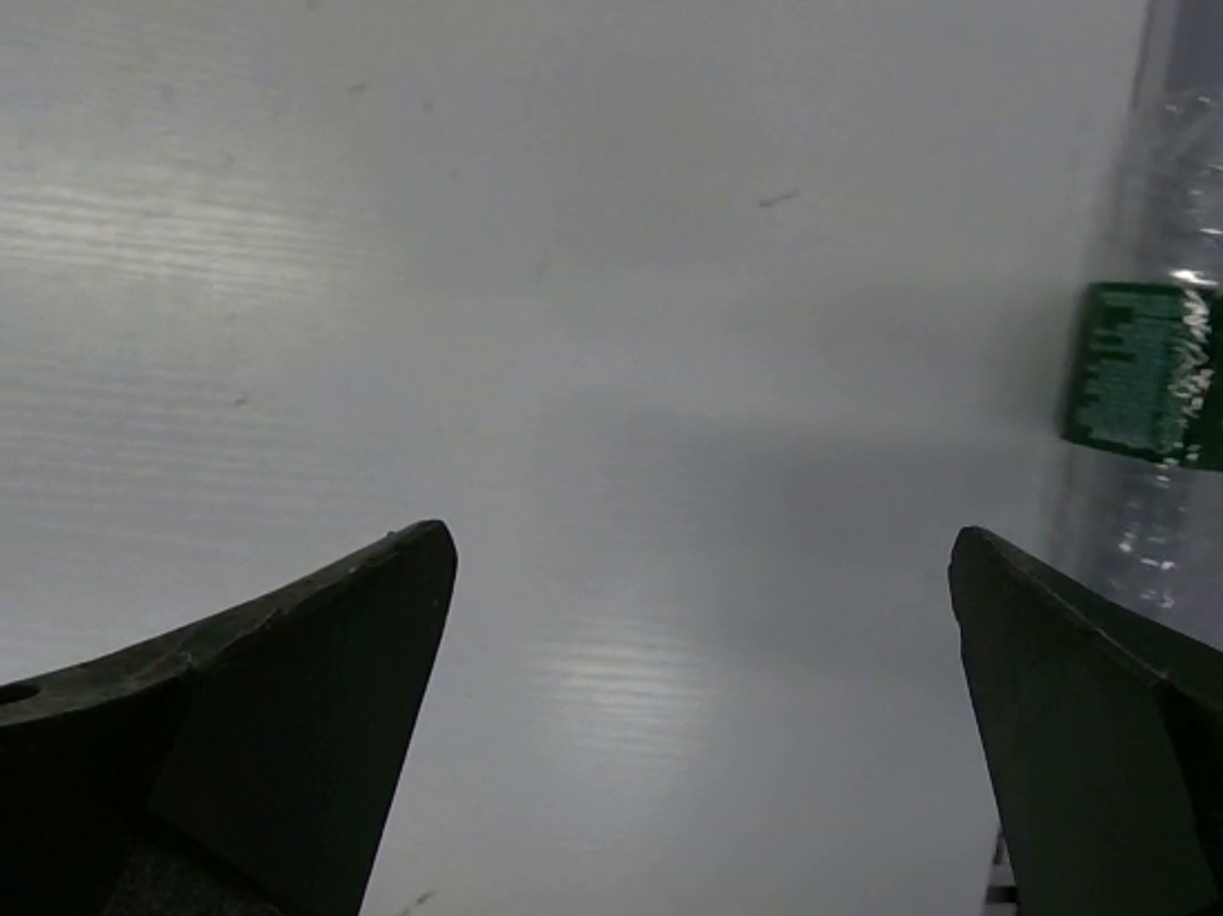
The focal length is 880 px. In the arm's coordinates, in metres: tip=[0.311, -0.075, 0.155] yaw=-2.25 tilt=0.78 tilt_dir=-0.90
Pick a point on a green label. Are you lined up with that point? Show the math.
Green label: pixel (1175, 363)
Where the gripper would land, going straight down: (627, 444)
Offset right in the image ≈ 0.163 m
Offset up in the image ≈ 0.027 m
Image right, in the arm's axes = (cos(yaw), sin(yaw)) = (cos(-2.25), sin(-2.25)) = (-0.628, -0.778)
Image up, in the arm's axes = (-sin(yaw), cos(yaw)) = (0.778, -0.628)
Move = offset right * image right + offset up * image up = 0.163 * (-0.628, -0.778) + 0.027 * (0.778, -0.628) = (-0.081, -0.144) m
New position = tip + move = (0.311, -0.075) + (-0.081, -0.144) = (0.230, -0.219) m
Length of the move = sqrt((-0.081)^2 + (-0.144)^2) = 0.165 m
Lined up (within 0.02 m)? 0.165 >= 0.02, so no
